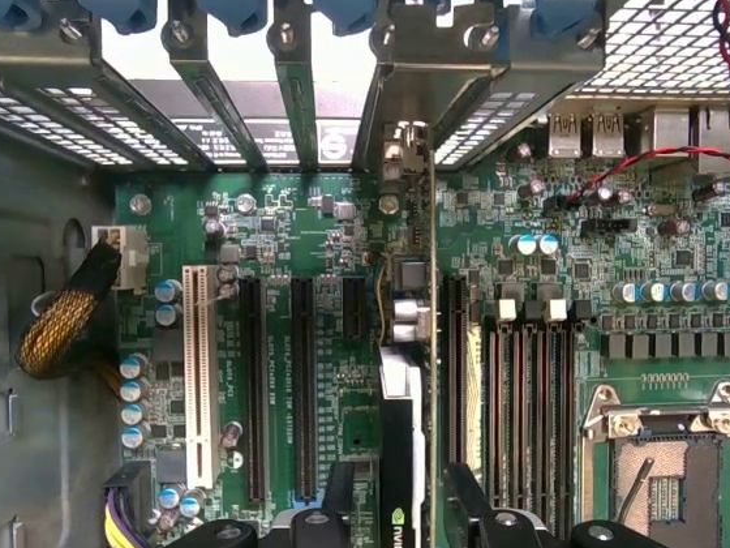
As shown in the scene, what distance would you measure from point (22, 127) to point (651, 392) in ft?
0.82

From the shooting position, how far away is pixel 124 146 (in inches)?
6.47

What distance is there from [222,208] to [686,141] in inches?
7.14

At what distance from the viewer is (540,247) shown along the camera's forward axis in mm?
211

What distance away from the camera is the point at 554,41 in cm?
10.5

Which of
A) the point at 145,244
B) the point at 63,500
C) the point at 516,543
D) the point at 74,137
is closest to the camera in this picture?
the point at 516,543

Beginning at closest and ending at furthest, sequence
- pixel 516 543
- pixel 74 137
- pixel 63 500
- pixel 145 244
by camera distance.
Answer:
pixel 516 543
pixel 74 137
pixel 63 500
pixel 145 244

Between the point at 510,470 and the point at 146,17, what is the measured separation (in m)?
0.21

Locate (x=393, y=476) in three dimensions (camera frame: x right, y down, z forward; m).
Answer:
(0.008, 0.057, 0.142)

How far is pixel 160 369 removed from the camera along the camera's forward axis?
205 millimetres

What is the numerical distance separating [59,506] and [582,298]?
215 mm

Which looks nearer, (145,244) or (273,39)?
(273,39)

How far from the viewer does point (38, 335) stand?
0.451 ft

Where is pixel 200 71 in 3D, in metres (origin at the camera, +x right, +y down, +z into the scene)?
(-0.034, -0.042, 0.106)

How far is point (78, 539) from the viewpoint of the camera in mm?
182

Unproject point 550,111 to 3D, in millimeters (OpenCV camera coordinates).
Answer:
(71, -62, 197)

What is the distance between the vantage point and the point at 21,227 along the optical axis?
0.15 m

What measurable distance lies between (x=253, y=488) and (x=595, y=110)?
202 millimetres

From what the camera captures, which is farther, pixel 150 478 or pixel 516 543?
pixel 150 478

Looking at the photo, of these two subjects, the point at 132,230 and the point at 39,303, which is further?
the point at 132,230

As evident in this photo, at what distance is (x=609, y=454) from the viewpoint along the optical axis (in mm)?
220

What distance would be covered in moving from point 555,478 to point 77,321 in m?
0.20

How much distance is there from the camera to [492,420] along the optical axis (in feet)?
0.70
